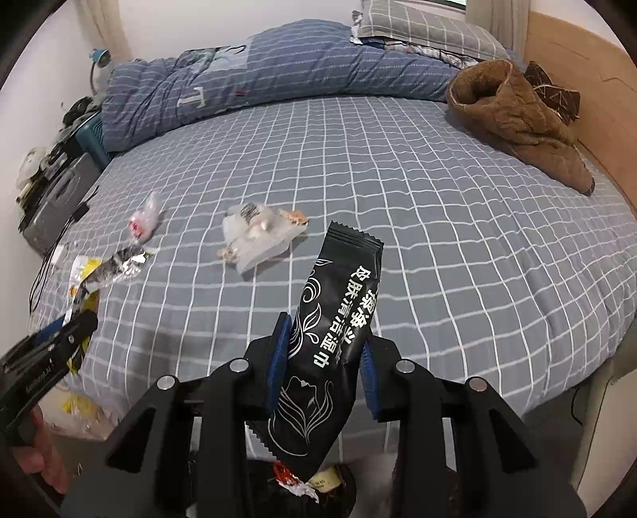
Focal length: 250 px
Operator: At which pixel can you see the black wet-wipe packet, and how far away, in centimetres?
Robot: column 330, row 343, 9.6 cm
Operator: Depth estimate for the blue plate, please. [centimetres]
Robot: not in view
